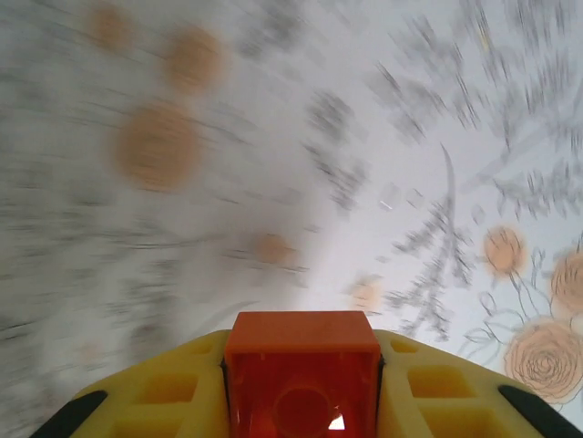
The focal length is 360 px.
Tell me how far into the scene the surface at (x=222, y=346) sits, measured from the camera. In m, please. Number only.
0.08
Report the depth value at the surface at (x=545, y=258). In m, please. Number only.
0.16
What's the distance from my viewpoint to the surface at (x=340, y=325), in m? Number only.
0.08
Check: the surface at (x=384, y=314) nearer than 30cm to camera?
Yep
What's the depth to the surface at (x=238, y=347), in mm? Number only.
73
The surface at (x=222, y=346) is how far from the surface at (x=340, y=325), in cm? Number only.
3
